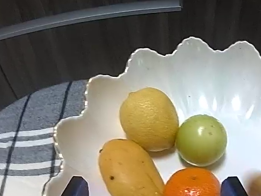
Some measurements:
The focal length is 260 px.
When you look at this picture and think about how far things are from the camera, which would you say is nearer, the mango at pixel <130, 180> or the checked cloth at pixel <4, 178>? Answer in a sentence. When the mango at pixel <130, 180> and the checked cloth at pixel <4, 178> are compared by distance to the camera, the closer is the mango.
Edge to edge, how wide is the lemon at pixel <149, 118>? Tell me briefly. For the lemon at pixel <149, 118>, the width is 53mm.
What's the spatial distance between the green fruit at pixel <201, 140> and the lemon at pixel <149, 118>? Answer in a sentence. The straight-line distance between the green fruit at pixel <201, 140> and the lemon at pixel <149, 118> is 49mm.
